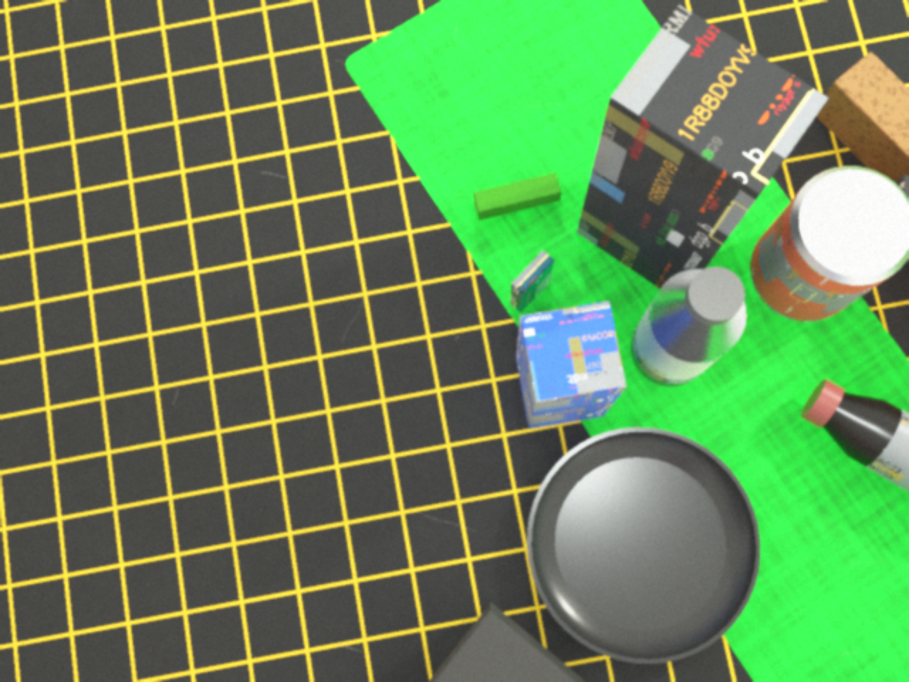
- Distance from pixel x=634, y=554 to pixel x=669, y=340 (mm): 166 millimetres
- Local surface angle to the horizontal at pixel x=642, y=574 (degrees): 0 degrees
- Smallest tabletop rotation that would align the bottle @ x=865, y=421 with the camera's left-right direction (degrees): 32 degrees
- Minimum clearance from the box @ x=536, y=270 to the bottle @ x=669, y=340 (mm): 68 millimetres
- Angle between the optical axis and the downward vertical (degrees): 12 degrees
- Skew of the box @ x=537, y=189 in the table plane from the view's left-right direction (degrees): 14 degrees
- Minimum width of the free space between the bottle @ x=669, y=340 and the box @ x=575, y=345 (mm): 27 millimetres
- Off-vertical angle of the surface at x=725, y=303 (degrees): 90 degrees
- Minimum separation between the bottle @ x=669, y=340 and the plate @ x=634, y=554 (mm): 32 millimetres
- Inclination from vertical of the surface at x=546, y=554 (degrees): 64 degrees
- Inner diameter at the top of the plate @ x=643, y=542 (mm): 145 millimetres
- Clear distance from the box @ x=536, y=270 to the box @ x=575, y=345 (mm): 31 millimetres
